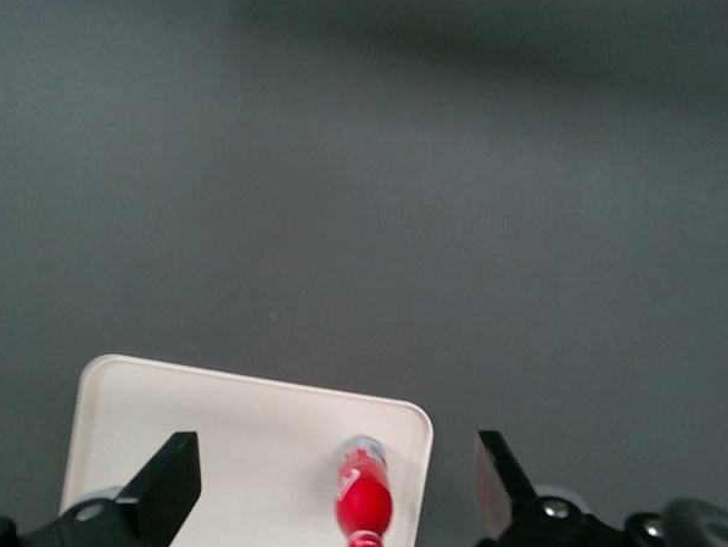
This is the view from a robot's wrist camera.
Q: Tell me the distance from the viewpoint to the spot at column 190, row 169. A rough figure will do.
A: Measured from the camera, the spot at column 190, row 169 is 487 mm away.
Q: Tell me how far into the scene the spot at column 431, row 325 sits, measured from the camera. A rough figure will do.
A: The range from the camera to the spot at column 431, row 325 is 500 mm.
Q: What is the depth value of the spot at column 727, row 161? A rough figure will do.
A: The spot at column 727, row 161 lies at roughly 508 mm from the camera.
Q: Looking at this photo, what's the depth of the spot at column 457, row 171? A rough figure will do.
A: The spot at column 457, row 171 lies at roughly 499 mm from the camera.
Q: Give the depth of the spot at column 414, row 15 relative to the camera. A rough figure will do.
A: Seen from the camera, the spot at column 414, row 15 lies at a depth of 493 mm.
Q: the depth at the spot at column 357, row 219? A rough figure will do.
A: The distance from the camera to the spot at column 357, row 219 is 497 mm.
